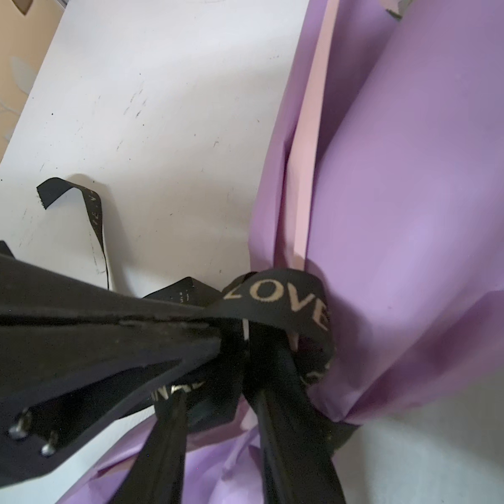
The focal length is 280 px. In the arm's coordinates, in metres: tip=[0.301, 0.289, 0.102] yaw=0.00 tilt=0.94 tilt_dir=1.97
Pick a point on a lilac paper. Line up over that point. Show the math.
Lilac paper: at (471, 137)
Spot straight below the gripper: (234, 402)
Gap right in the image: about 0.078 m
Gap up in the image: about 0.061 m
Image right, in the arm's axes = (cos(yaw), sin(yaw)) = (cos(0.00), sin(0.00)) = (1.000, 0.000)
Image up, in the arm's axes = (-sin(yaw), cos(yaw)) = (0.000, 1.000)
Move = gap right * image right + gap up * image up = 0.078 * (1.000, 0.000) + 0.061 * (0.000, 1.000) = (0.078, 0.061) m
New position = tip + move = (0.301, 0.289) + (0.078, 0.061) = (0.379, 0.350) m
Distance to move = sqrt(0.078^2 + 0.061^2) = 0.099 m
Lined up to begin with (within 0.02 m)? 0.099 >= 0.02, so no
